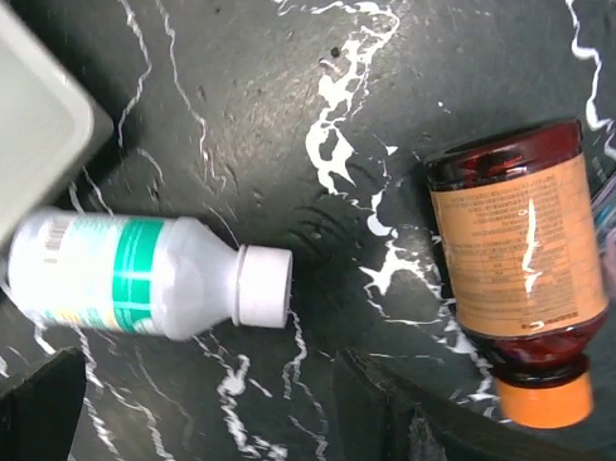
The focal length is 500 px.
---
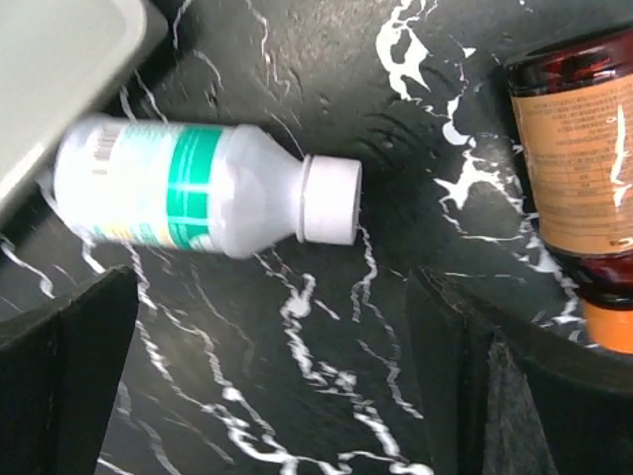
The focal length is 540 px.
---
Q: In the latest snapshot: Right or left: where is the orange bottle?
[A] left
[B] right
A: [B]
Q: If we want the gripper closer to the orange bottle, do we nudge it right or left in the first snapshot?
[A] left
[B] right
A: [B]
